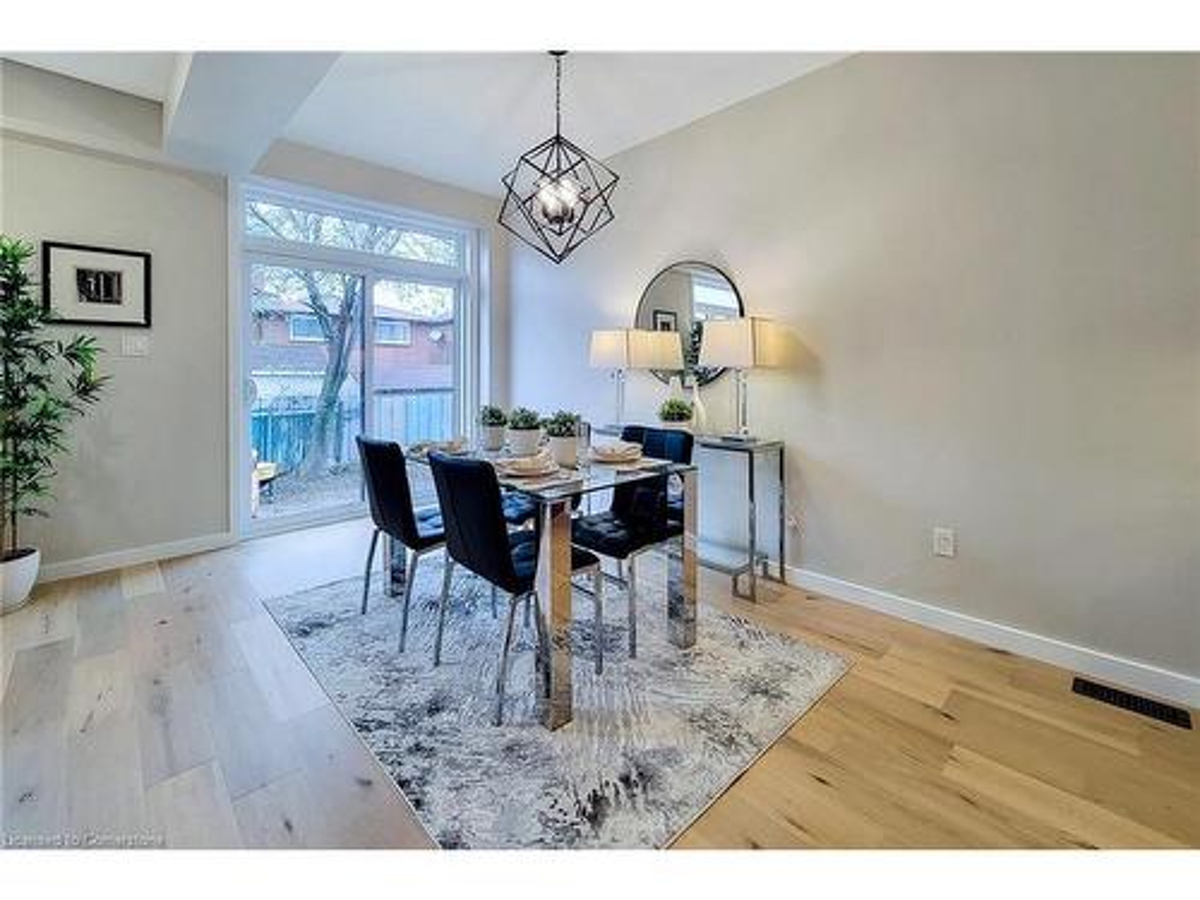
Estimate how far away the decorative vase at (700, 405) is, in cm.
346.9
